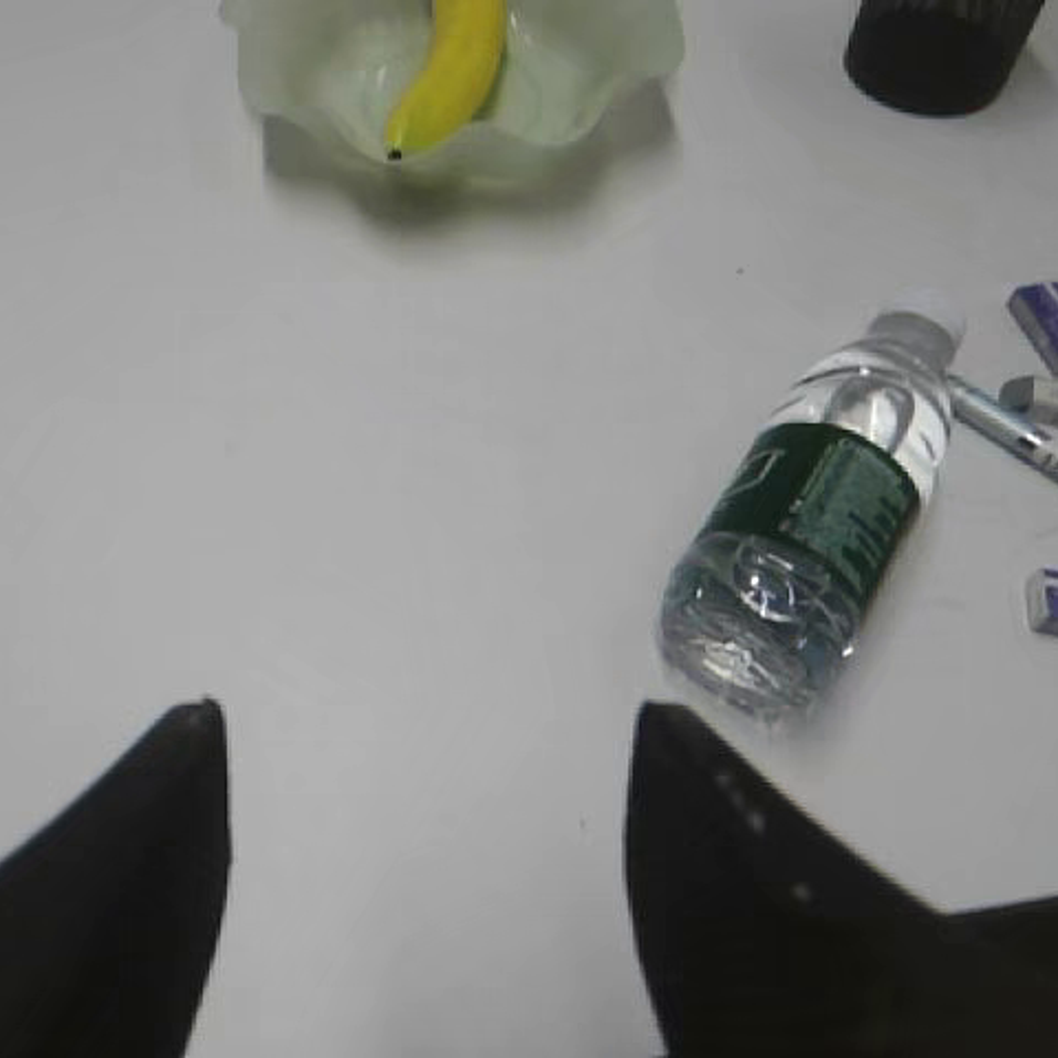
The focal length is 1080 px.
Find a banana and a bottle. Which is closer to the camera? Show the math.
Banana: pixel (457, 76), depth ≈ 51.7 cm
Bottle: pixel (770, 589), depth ≈ 33.4 cm
Depths: 33.4 < 51.7
Closer to the camera: bottle
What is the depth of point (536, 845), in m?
0.343
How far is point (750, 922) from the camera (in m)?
0.082
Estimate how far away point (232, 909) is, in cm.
33.4
